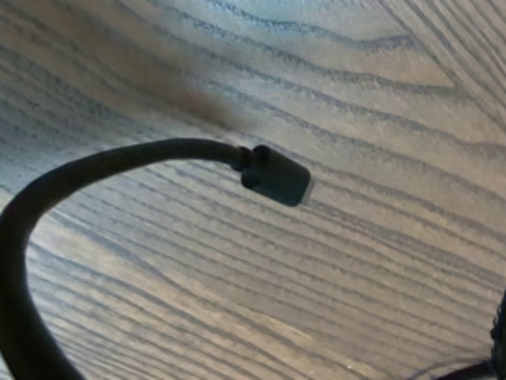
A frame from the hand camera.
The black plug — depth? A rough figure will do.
Maybe 198 millimeters.
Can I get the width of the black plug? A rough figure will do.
Roughly 16 millimeters.
